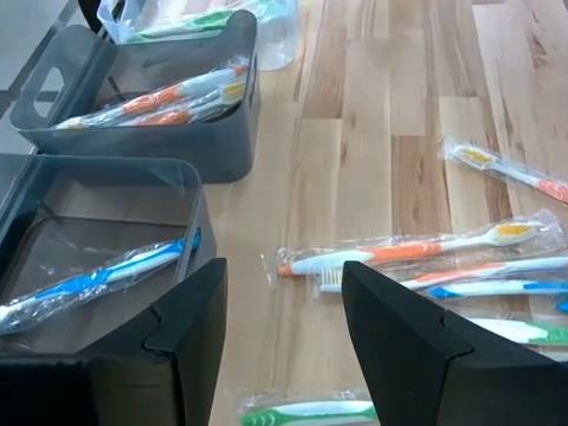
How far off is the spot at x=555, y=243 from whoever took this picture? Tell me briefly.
Roughly 0.286 m.
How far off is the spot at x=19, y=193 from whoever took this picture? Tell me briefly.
Roughly 0.320 m.
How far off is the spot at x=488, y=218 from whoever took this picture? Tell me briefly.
Roughly 0.302 m.
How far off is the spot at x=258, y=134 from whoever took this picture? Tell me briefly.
Roughly 0.368 m.
